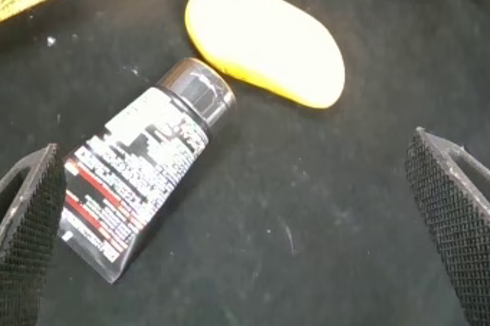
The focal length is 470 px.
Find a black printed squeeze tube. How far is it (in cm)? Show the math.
Location: (137, 178)
Edge pixels: (73, 248), (197, 60)
Size in the image = √((197 - 73)² + (248 - 60)²) = 225 px
Actual size ≈ 13.1 cm
Depth = focal length · actual size / size in the image = 470 · 13.1 / 225 = 27.4 cm
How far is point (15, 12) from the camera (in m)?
0.298
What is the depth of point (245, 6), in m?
0.304
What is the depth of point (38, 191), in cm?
10.2
